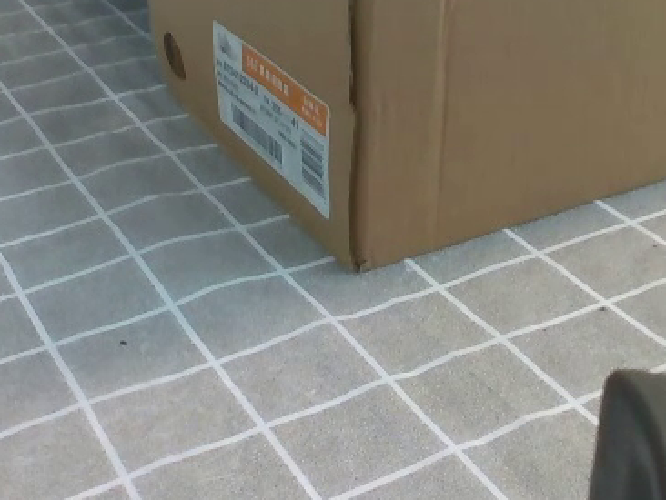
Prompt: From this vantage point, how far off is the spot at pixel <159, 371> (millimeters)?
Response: 385 mm.

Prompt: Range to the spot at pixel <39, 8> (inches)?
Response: 27.5 in.

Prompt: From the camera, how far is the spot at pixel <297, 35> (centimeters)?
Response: 41.7 cm.

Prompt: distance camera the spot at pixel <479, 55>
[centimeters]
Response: 40.7 cm.

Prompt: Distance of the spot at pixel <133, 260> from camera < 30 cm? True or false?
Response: False.

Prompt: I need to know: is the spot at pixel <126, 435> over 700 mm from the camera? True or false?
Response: False.

